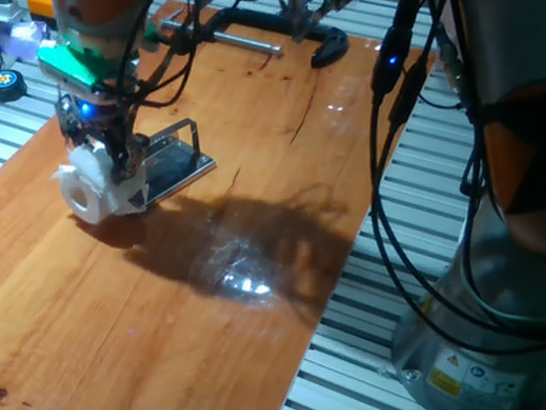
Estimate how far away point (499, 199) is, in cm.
52.2
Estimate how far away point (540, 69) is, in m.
0.468
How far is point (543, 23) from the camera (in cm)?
45.7
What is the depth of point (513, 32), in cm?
47.1
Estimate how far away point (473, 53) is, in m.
0.507
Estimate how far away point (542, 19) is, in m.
0.456
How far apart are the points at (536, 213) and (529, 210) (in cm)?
0.5
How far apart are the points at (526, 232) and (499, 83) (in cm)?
11.8
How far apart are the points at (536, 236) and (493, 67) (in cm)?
13.4
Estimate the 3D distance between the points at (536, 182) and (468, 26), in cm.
13.0
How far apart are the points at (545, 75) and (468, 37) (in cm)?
6.9
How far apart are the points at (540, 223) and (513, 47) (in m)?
0.134
